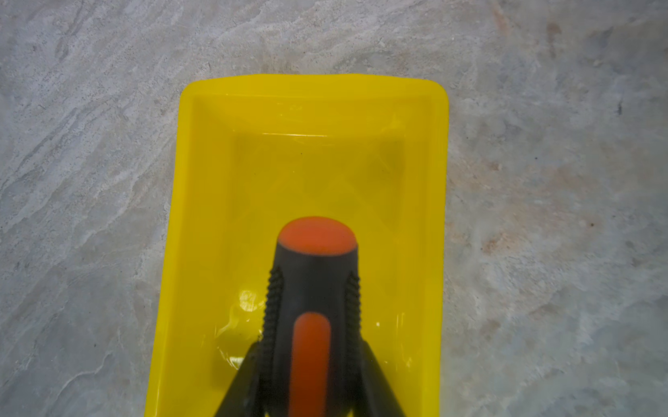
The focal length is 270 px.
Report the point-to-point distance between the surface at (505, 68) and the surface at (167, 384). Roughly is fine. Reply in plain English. It comes to 35 centimeters.
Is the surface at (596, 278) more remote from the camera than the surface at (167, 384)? Yes.
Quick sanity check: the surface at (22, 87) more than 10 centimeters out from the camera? Yes.
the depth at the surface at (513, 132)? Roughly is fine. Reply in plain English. Somewhere near 24 centimeters.
